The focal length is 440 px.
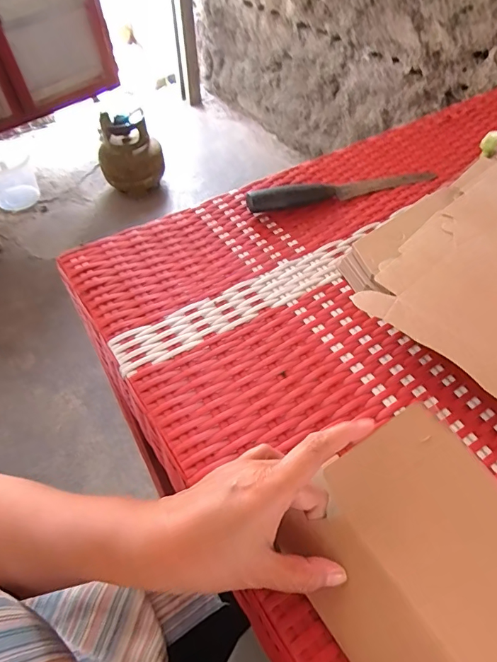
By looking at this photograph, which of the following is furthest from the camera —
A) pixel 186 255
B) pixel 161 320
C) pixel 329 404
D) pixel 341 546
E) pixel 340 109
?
pixel 340 109

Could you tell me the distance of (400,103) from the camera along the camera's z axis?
1486 mm

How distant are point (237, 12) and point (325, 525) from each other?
2.504m

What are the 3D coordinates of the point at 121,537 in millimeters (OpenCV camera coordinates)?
(-73, 118, 249)

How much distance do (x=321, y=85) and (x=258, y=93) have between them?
400 mm

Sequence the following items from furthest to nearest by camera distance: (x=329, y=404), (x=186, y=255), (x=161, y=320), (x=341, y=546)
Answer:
1. (x=186, y=255)
2. (x=161, y=320)
3. (x=329, y=404)
4. (x=341, y=546)

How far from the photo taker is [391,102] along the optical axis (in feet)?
4.917

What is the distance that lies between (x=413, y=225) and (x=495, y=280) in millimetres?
103

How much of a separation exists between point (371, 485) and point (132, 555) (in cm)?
15.3

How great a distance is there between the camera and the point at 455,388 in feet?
1.217

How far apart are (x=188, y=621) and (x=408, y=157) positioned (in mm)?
619

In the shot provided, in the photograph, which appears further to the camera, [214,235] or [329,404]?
[214,235]

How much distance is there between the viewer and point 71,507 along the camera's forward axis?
0.929 ft

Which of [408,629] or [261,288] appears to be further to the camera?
[261,288]

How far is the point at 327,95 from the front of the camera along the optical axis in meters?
1.749

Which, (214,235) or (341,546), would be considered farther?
(214,235)

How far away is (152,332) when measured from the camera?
40.1 cm

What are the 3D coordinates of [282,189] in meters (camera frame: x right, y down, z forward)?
(0.039, -0.164, 0.508)

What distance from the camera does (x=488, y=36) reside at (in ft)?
3.959

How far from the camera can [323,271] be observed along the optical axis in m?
0.457

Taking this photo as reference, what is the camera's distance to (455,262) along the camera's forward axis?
415 mm

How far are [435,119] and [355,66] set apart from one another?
118.8cm

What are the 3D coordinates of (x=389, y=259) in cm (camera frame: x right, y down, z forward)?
(13.6, -6.8, 42.0)
